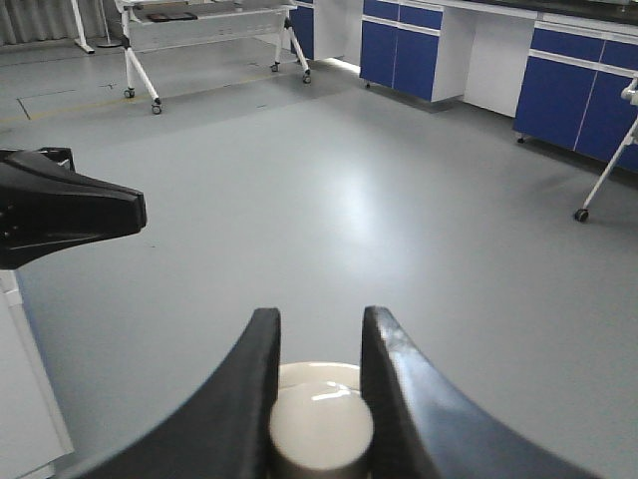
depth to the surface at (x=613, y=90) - 236.9 cm
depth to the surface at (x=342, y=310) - 167.7 cm
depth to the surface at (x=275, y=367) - 10.1 cm
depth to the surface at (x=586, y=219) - 218.4 cm
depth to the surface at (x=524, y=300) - 171.3 cm
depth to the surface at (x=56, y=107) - 351.0 cm
